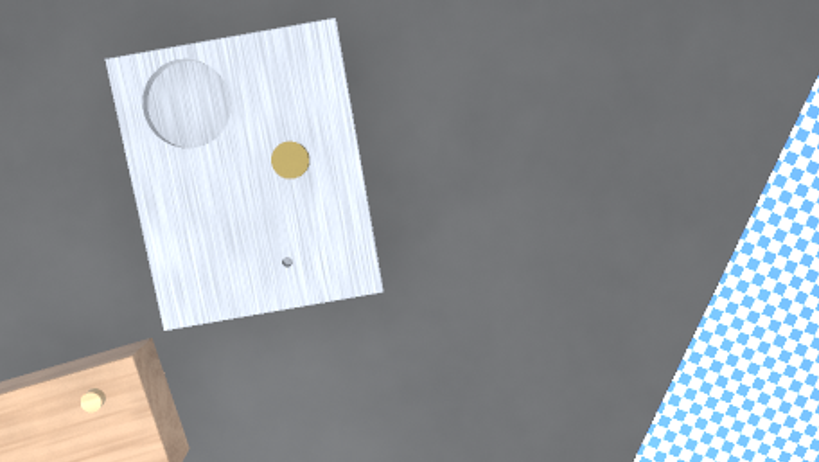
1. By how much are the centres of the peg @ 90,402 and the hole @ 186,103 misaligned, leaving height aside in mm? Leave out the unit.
167
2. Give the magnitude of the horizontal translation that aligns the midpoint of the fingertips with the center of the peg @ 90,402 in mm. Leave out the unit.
161
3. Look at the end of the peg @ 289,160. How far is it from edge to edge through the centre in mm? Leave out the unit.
19
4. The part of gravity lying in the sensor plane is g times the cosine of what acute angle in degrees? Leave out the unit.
82
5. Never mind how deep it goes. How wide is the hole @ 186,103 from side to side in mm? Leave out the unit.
46
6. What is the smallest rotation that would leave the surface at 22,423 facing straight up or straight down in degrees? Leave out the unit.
0
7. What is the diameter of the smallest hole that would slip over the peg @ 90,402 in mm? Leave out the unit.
11
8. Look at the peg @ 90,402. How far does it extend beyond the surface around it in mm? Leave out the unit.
6
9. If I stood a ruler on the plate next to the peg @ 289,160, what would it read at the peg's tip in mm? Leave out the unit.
11
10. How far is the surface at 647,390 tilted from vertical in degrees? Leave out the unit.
90
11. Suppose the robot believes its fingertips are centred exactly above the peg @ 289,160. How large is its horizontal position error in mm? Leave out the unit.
59
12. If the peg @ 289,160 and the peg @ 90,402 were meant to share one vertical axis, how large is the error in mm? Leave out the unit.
169
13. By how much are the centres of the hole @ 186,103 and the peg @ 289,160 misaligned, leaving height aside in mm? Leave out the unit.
62
